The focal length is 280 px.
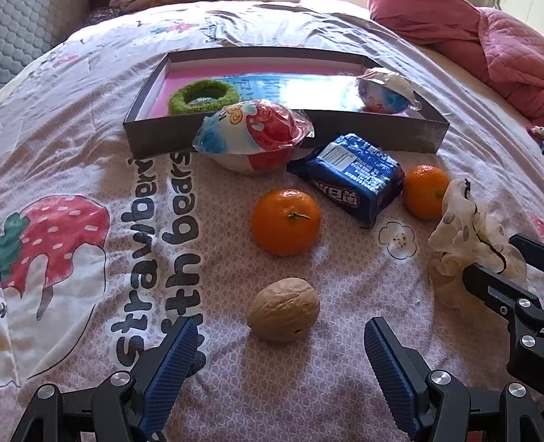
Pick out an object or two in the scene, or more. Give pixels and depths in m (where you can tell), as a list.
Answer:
- dark box (380,135): 0.235 m
- red-and-blue wrapped bowl (252,135): 0.163 m
- walnut (284,309): 0.117 m
- wrapped ball (384,91): 0.249 m
- green fuzzy ring (204,98)
- blue packet (352,176): 0.176 m

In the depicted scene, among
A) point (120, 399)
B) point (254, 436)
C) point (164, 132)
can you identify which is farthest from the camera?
point (164, 132)

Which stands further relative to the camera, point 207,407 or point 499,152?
point 499,152

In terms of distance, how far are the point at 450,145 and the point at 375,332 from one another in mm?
268

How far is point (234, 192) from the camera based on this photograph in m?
0.186

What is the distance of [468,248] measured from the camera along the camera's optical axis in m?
0.134

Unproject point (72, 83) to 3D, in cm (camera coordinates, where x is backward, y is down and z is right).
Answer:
(-33.9, -23.5, -32.8)

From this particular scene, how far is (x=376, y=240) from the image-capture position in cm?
17.3

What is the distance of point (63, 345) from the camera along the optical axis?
0.365 ft

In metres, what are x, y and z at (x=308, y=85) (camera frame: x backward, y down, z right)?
(-0.323, -0.170, 0.043)

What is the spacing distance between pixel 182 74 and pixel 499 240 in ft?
1.305

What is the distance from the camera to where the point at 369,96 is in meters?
0.266

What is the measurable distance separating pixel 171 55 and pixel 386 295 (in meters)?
0.401

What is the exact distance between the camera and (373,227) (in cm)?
17.8

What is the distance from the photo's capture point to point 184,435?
0.316 feet

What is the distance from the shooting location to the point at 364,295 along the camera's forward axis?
14.9 centimetres

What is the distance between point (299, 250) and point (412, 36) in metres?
0.922

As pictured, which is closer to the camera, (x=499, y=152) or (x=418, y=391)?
(x=418, y=391)
